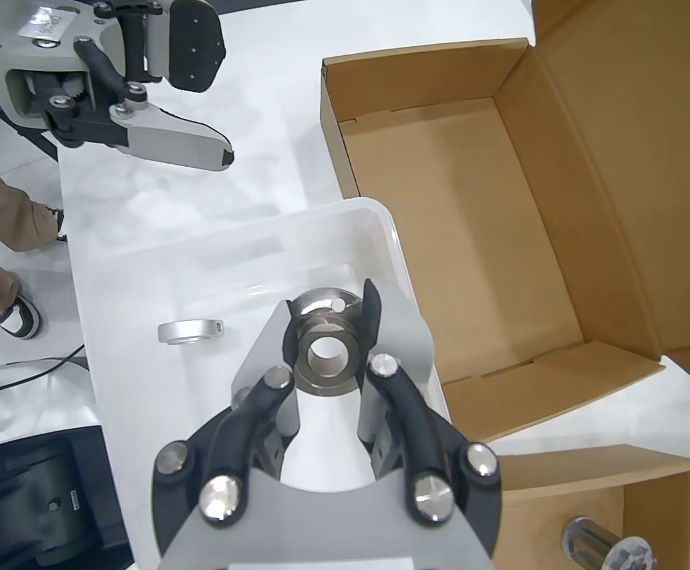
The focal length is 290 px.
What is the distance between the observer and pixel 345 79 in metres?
0.245

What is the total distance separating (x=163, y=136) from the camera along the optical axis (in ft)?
0.442

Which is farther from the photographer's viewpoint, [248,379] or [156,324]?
[156,324]

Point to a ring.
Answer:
[189,332]

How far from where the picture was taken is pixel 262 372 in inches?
3.44

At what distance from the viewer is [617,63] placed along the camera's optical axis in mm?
201

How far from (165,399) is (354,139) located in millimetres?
301

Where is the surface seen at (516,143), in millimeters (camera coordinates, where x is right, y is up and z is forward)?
(185, 151, 296)

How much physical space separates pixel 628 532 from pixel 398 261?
0.368 metres

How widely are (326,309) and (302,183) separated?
0.646 ft

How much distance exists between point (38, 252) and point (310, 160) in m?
0.994

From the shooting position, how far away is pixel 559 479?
0.198m

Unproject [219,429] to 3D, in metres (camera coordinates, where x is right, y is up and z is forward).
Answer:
(-0.032, -0.038, 0.072)

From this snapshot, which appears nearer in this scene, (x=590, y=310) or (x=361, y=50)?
(x=590, y=310)

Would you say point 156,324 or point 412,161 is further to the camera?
point 412,161

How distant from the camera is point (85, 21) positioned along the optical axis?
0.134 metres

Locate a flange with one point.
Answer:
(325, 359)

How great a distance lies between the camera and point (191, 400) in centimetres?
24.2

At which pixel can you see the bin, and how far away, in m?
(385,227), 0.183 m

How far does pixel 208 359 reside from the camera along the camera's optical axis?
24.9 centimetres
